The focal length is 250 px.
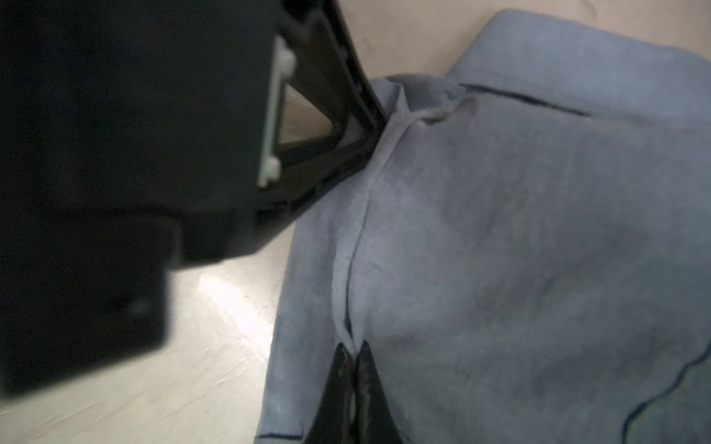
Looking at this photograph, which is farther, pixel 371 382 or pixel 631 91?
pixel 631 91

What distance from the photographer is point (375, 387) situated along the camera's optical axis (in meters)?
0.071

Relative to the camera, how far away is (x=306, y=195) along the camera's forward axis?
7.5cm

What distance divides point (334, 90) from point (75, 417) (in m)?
0.181

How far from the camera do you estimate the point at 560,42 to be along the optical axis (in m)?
0.118

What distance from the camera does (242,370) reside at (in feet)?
0.396

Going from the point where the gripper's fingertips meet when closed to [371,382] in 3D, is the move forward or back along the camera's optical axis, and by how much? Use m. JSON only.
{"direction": "back", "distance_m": 0.021}

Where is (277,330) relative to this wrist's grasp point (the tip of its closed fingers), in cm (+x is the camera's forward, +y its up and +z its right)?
(2.4, 0.1, -3.4)

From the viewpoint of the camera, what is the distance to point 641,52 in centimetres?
11.7

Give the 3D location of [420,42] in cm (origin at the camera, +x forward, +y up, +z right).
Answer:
(13.0, 8.6, 3.6)

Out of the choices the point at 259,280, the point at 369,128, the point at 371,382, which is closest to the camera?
the point at 371,382

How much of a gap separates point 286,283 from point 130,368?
83 millimetres

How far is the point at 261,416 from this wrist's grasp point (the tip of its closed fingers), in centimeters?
6.0

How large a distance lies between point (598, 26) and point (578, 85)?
49 mm

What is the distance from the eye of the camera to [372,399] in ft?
0.221

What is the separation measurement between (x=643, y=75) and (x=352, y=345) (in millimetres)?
176

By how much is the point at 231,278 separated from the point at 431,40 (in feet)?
0.500

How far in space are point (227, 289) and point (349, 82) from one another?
10.4 centimetres

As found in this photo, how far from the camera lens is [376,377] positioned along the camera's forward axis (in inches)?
2.98

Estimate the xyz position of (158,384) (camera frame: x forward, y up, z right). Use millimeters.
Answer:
(119, -74, -92)

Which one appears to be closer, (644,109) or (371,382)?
(371,382)

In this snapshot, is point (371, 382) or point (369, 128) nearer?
point (371, 382)

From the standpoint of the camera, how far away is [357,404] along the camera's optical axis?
7.2 centimetres

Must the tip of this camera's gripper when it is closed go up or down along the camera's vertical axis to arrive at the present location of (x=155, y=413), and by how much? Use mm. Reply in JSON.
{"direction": "down", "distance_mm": 36}

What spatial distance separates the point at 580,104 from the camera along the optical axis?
4.44 inches

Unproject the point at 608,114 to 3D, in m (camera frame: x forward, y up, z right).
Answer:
(0.112, 0.044, 0.115)

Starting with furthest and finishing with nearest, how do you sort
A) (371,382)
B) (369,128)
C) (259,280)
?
(259,280)
(369,128)
(371,382)
